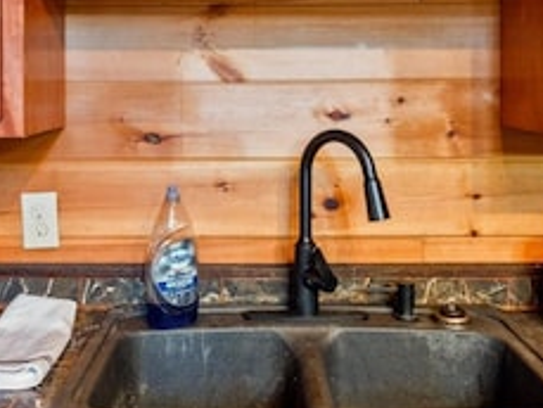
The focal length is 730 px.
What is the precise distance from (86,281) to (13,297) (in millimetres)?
164

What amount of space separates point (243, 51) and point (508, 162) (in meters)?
0.64

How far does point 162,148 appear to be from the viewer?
163cm

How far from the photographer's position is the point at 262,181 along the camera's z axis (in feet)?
5.36

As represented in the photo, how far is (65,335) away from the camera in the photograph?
1.41m

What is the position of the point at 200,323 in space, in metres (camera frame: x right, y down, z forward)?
(-0.14, 0.24, 1.55)

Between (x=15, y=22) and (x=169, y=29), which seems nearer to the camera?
(x=15, y=22)

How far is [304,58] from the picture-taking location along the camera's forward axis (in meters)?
1.59

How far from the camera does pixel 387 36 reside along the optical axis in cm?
158

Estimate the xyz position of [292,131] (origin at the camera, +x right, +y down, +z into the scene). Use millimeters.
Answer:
(49, -166, 1614)

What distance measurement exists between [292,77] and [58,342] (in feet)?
2.36

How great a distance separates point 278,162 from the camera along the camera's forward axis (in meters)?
1.63

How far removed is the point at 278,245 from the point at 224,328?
0.76ft

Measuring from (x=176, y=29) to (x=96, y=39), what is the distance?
0.18 meters

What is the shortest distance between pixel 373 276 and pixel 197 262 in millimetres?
385

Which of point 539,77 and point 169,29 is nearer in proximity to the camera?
point 539,77

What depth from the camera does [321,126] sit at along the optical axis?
5.27ft

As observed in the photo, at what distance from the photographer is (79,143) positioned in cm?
163

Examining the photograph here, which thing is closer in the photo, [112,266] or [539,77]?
[539,77]

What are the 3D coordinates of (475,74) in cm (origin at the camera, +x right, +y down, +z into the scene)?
(45, -29, 158)

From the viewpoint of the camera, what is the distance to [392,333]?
1.52 m
